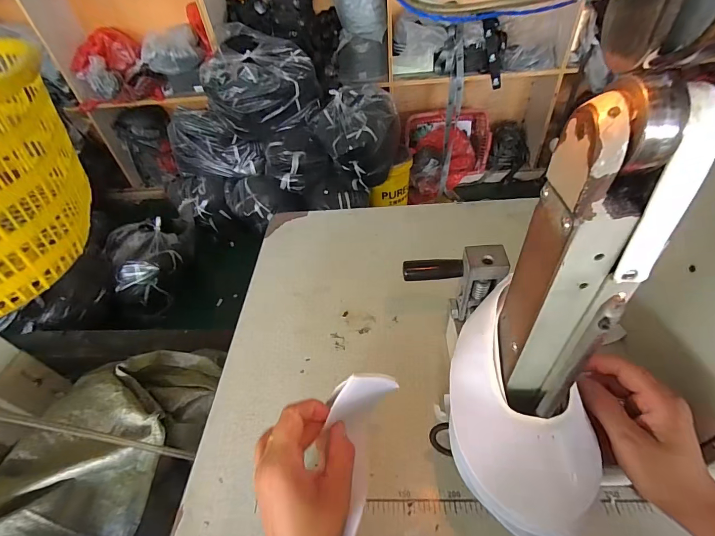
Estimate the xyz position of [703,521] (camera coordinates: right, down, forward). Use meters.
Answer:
(0.242, 0.177, 0.244)

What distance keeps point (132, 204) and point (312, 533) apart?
260.8 cm

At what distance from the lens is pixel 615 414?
0.281 metres

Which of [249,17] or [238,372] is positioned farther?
[249,17]

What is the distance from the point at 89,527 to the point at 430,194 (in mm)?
1885

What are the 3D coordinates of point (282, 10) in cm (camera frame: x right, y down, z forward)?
(-35.7, -123.3, 167.0)

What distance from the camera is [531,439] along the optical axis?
0.258m

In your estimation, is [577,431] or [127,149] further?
[127,149]

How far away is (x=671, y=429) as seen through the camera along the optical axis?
0.260m

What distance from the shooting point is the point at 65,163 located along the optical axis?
65.8cm

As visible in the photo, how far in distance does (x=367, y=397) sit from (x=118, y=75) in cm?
238.0

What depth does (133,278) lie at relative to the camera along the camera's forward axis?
4.768ft

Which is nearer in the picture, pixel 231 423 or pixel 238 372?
pixel 231 423

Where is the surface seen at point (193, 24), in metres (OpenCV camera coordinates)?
(-0.845, -1.260, 1.802)

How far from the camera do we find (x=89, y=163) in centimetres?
227.0

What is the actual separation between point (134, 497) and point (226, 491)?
318 mm

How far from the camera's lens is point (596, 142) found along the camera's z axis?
14.5cm

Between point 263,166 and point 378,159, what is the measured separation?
607 mm

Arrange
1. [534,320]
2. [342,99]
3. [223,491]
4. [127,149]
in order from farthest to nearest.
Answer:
[127,149] → [342,99] → [223,491] → [534,320]

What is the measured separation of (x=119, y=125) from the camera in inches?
81.04

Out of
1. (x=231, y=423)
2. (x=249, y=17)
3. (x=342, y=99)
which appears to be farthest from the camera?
(x=249, y=17)

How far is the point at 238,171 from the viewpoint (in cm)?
178.7

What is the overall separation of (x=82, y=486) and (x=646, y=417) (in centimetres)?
76.3
